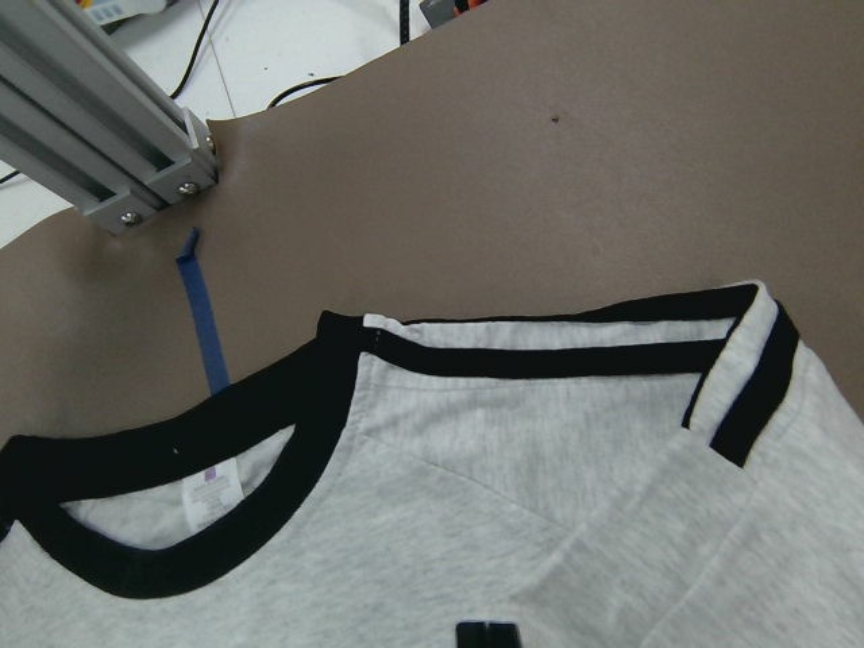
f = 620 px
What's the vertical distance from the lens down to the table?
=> roughly 0.245 m
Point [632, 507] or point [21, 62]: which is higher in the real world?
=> point [21, 62]
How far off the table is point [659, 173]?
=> roughly 0.000 m
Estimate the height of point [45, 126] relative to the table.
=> roughly 0.077 m
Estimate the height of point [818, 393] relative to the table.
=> roughly 0.020 m
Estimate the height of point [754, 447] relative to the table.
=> roughly 0.021 m
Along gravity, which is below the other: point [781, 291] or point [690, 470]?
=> point [781, 291]
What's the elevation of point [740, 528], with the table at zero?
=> roughly 0.019 m
